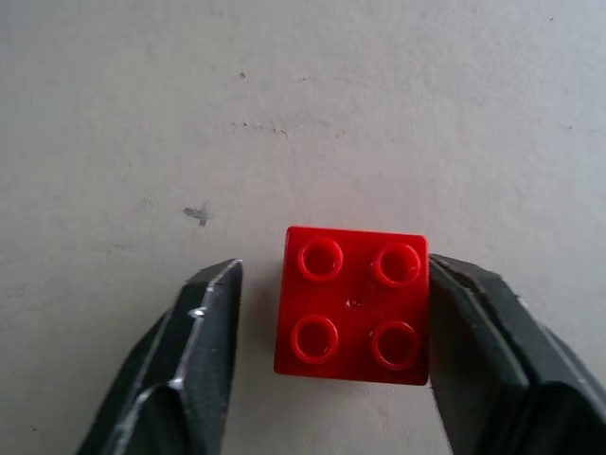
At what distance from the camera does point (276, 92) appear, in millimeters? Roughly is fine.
133
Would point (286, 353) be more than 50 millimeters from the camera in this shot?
yes
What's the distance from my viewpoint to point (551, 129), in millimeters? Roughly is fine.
131
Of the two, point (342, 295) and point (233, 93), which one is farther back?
point (233, 93)
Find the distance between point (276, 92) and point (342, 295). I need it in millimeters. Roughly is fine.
81
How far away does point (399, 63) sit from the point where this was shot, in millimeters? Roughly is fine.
137
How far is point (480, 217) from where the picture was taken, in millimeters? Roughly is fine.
121
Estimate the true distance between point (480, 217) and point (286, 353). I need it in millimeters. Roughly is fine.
79
